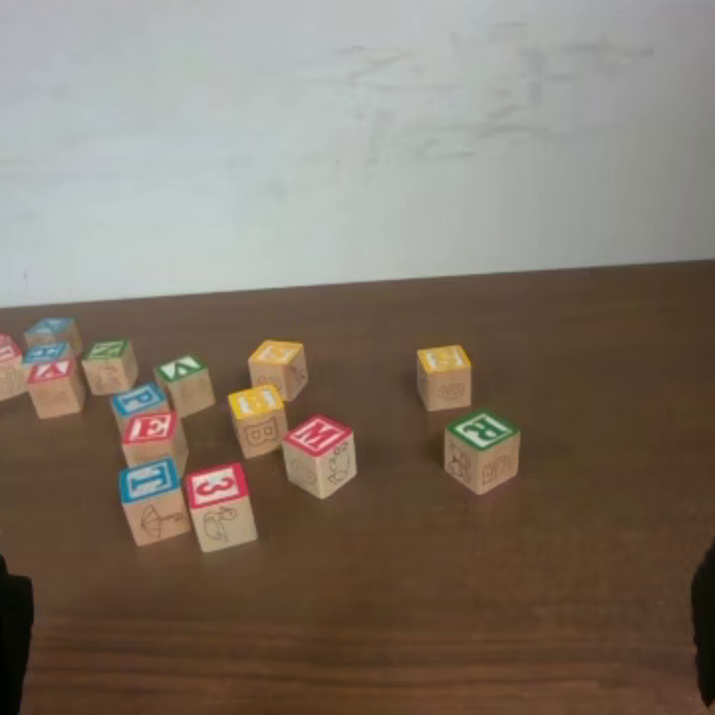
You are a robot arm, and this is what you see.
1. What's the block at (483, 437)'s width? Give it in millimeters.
38
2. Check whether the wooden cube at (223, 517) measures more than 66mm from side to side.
No
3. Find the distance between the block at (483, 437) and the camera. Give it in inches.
13.7
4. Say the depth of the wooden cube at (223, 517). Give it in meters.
0.330
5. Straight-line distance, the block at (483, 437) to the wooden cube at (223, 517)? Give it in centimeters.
14.4
